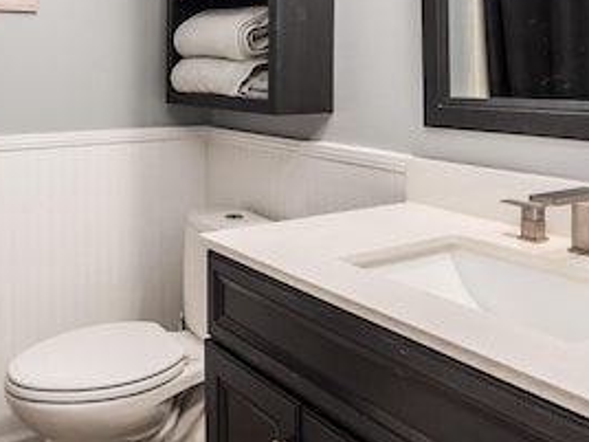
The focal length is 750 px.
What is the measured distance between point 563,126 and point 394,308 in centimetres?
65

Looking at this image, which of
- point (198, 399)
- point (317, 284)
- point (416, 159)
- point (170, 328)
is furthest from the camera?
point (170, 328)

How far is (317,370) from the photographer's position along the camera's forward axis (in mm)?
1173

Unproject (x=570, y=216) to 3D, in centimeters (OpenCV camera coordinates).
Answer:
(53, -1, 147)

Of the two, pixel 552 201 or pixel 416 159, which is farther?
pixel 416 159

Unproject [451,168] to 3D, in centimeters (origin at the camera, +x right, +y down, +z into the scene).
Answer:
(35, -12, 168)

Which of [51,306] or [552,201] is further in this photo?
[51,306]

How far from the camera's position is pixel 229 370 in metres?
1.38

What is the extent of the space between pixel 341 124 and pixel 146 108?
30.2 inches

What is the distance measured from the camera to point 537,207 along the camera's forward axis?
1.40 m

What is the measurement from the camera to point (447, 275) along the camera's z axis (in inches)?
58.2

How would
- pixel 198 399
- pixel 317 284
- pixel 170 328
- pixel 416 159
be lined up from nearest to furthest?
pixel 317 284, pixel 416 159, pixel 198 399, pixel 170 328

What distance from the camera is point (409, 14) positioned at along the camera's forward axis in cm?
177

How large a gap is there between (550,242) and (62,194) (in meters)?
1.49

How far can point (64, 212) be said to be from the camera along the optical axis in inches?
91.3

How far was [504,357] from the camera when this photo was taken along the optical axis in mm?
884

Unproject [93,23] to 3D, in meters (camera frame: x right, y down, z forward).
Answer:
(-0.64, -0.63, 2.28)

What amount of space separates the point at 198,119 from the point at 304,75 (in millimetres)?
730

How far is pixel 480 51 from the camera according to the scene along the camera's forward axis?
64.0 inches

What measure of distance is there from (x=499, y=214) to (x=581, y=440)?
0.84 m

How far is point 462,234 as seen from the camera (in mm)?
1489

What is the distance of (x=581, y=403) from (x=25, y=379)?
1406 millimetres
